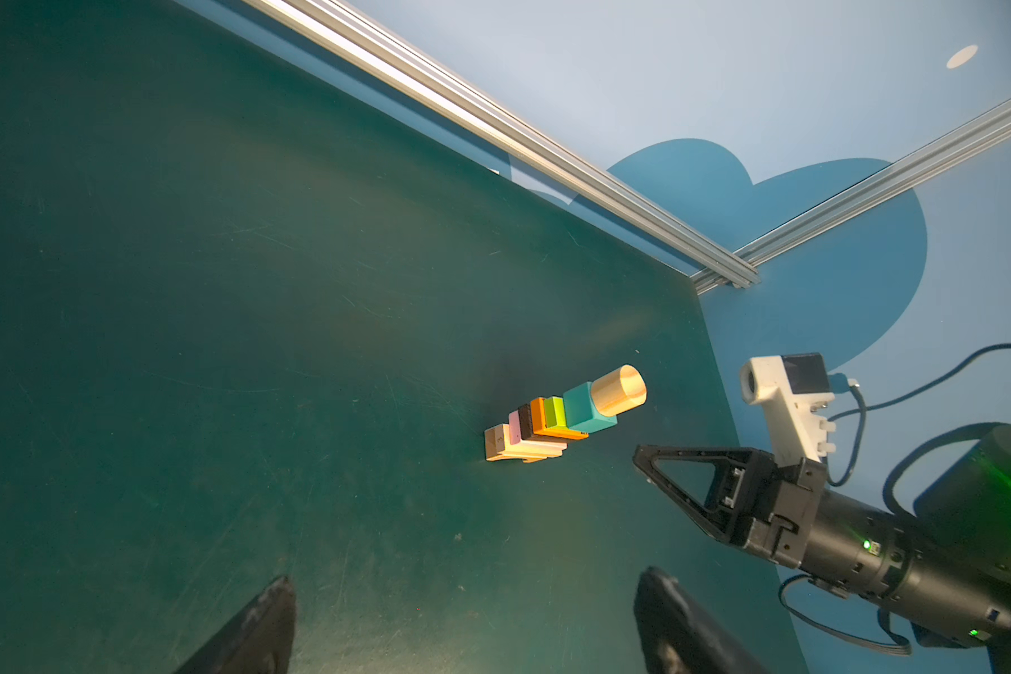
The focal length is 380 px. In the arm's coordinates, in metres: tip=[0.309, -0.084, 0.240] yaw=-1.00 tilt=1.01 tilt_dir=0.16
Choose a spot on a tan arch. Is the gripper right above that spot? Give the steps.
Tan arch: at (497, 444)
Spot straight below the gripper: (291, 567)
Gap right in the image: about 0.166 m
Gap up in the image: about 0.096 m
Image right, in the arm's axes = (cos(yaw), sin(yaw)) = (cos(-1.00), sin(-1.00)) = (0.540, -0.841)
Image up, in the arm's axes = (-sin(yaw), cos(yaw)) = (0.841, 0.540)
Move = gap right * image right + gap up * image up = 0.166 * (0.540, -0.841) + 0.096 * (0.841, 0.540) = (0.170, -0.088) m
New position = tip + move = (0.309, -0.084) + (0.170, -0.088) = (0.479, -0.172) m
Length of the move = sqrt(0.170^2 + (-0.088)^2) = 0.191 m
Lined up (within 0.02 m)? 0.191 >= 0.02, so no
